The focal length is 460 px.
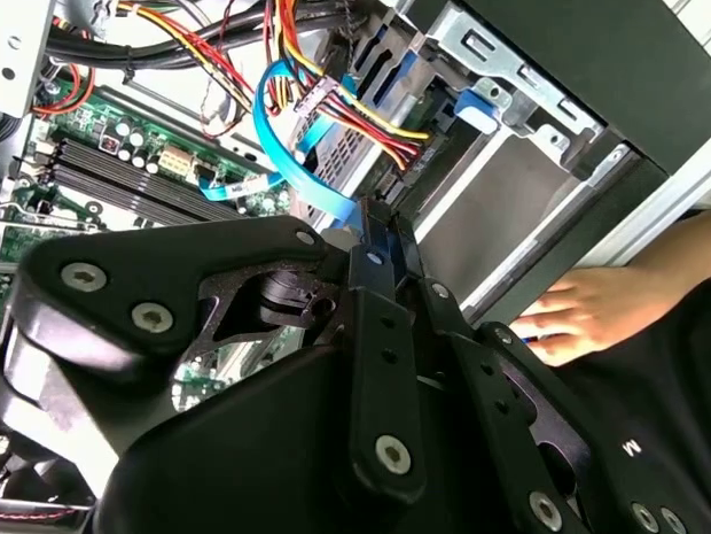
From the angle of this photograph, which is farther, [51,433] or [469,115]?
[469,115]

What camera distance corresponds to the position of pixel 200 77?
28.4 cm

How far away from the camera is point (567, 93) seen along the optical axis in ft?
0.524

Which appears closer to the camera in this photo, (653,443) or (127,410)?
(127,410)

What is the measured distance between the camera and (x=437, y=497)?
71 mm

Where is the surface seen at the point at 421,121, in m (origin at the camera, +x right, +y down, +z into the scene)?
(0.026, -0.057, 0.176)

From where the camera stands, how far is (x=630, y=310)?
0.438 m

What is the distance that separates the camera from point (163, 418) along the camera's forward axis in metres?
0.069

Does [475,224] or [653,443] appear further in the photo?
[653,443]

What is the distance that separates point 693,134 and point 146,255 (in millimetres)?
197

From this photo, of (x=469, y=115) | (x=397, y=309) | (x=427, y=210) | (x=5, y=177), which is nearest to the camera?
(x=397, y=309)

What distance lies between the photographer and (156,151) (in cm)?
29.7

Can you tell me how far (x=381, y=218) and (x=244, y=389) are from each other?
0.088 meters

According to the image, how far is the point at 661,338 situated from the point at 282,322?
59.8 centimetres

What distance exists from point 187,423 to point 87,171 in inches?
11.51

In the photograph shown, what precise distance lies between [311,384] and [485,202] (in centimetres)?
21.6

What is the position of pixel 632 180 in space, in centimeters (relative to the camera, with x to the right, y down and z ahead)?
(11.2, -3.5, 18.3)

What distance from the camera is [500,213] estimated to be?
25.4cm

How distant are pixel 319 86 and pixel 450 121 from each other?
2.21 inches

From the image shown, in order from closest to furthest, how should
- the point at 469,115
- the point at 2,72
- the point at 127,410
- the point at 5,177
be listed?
the point at 127,410, the point at 2,72, the point at 469,115, the point at 5,177

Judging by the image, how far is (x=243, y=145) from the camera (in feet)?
1.039

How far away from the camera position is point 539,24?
13.9 cm

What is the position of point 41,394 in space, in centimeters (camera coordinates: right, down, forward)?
(-5.0, 2.0, 7.1)
